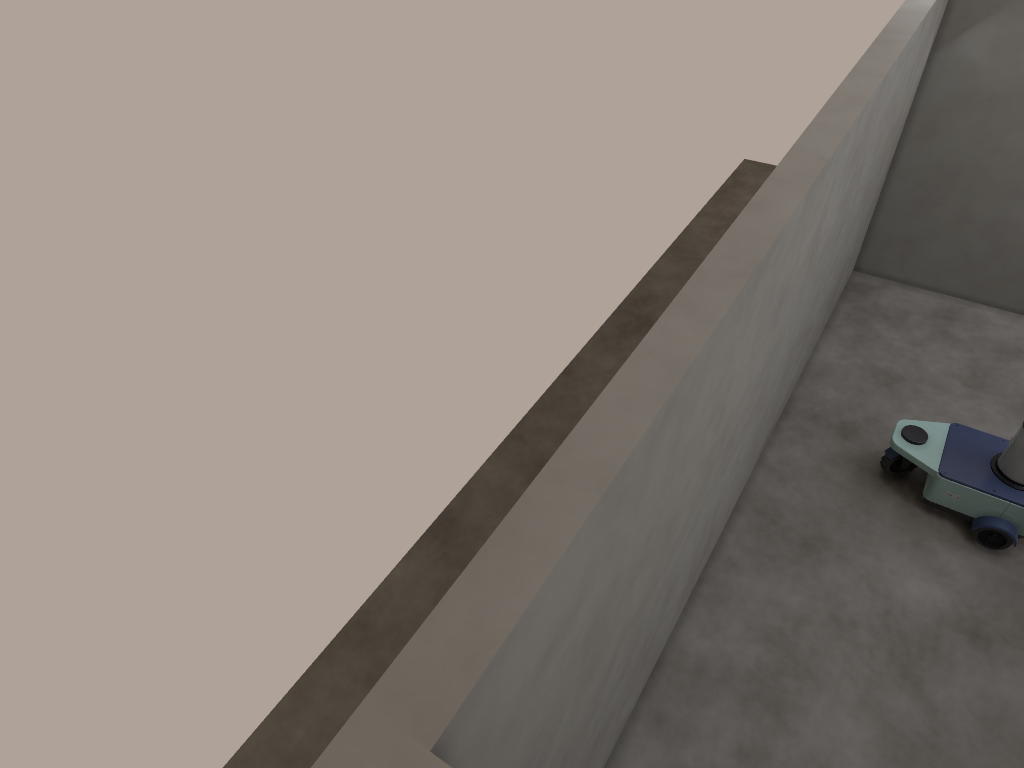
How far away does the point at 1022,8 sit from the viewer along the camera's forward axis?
294.9cm

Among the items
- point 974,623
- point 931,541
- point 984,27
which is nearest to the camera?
point 974,623

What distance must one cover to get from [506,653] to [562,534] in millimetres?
173

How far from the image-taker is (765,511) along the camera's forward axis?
9.367 feet

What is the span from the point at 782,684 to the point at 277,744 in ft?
5.648

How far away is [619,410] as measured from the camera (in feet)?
3.630

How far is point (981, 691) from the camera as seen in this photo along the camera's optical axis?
2.292 meters

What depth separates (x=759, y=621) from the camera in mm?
2508

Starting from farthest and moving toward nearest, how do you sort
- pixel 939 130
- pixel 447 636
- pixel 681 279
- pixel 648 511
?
1. pixel 681 279
2. pixel 939 130
3. pixel 648 511
4. pixel 447 636

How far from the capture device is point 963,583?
257.8 cm

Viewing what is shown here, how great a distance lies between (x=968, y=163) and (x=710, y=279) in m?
2.928

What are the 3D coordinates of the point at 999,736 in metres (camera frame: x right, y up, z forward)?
(1.566, -1.133, 2.190)

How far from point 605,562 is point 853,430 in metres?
2.455

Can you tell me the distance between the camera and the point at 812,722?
2247 mm

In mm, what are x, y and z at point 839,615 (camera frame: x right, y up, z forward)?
(1206, -853, 2510)

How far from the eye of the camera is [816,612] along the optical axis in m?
2.522

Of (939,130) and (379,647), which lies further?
(939,130)

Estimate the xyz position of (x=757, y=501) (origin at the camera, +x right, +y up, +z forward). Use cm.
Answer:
(104.2, -49.9, 289.4)

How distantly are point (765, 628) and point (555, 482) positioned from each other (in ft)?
6.131

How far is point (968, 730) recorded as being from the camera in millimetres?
2207

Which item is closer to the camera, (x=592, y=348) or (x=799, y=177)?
(x=799, y=177)

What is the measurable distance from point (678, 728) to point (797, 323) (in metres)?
1.449
